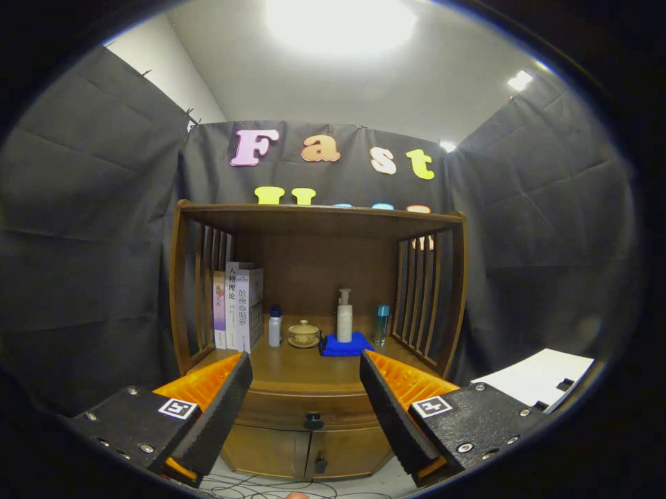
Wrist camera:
Q: distance between the shut drawer near (x=309, y=409) and the surface at (x=150, y=146)?
1.397 metres

